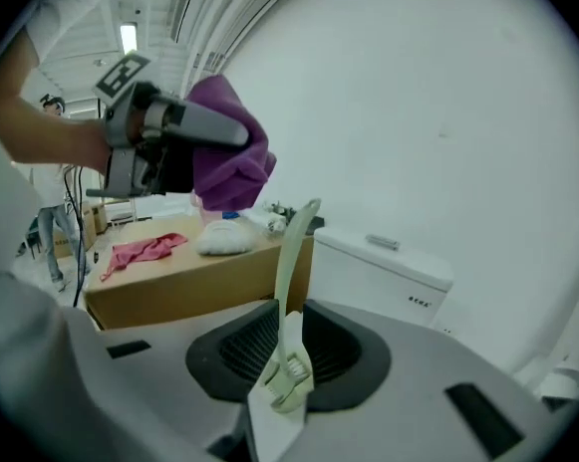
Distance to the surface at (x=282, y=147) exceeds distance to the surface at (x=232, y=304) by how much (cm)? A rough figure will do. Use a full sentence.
The depth of the surface at (x=282, y=147) minus the depth of the surface at (x=232, y=304) comes out to 37 cm.
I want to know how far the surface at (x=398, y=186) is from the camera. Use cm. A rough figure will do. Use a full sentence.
The z-distance from the camera to the surface at (x=398, y=186) is 42 cm.
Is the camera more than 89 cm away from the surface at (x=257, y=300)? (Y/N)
N
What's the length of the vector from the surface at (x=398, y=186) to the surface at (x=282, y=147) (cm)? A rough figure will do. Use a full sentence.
The 3D distance between the surface at (x=398, y=186) and the surface at (x=282, y=147) comes to 66 cm.
